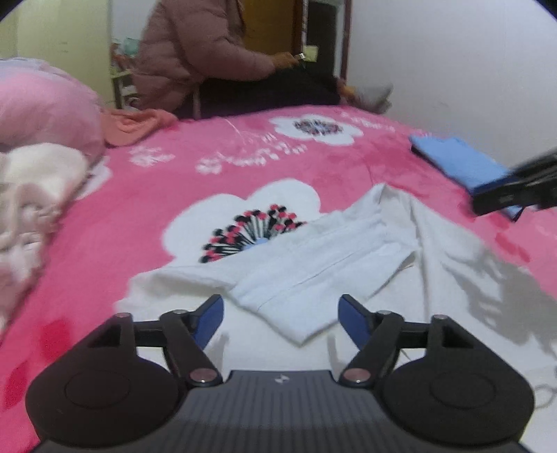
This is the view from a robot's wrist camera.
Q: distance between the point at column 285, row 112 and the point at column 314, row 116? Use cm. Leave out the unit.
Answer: 9
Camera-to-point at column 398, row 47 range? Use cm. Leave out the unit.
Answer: 116
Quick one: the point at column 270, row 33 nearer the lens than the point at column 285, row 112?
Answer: Nope.
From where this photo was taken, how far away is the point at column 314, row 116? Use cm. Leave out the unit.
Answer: 68
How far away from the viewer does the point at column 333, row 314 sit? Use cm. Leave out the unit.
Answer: 20
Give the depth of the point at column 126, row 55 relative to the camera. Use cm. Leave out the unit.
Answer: 129
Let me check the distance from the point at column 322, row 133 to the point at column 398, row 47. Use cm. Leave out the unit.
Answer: 129
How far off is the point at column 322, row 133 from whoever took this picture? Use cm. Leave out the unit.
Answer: 56
